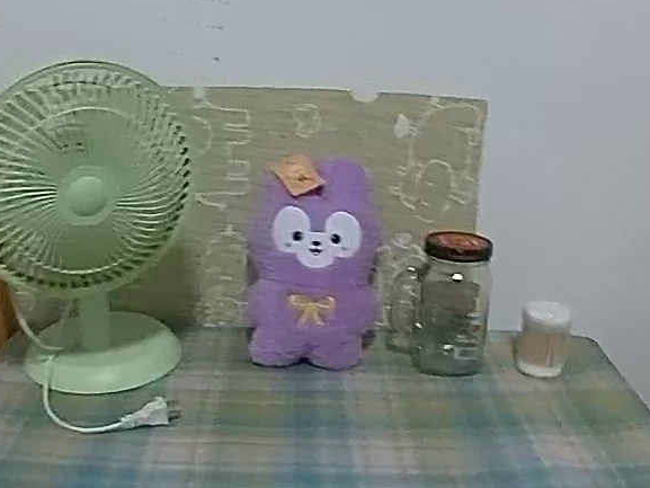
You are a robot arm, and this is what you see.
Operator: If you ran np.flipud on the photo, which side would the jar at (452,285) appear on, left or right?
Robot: right
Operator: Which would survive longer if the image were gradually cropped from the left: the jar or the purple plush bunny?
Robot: the jar
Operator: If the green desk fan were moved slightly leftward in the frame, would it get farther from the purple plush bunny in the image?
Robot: yes
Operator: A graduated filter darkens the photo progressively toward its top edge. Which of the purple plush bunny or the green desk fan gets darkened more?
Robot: the green desk fan
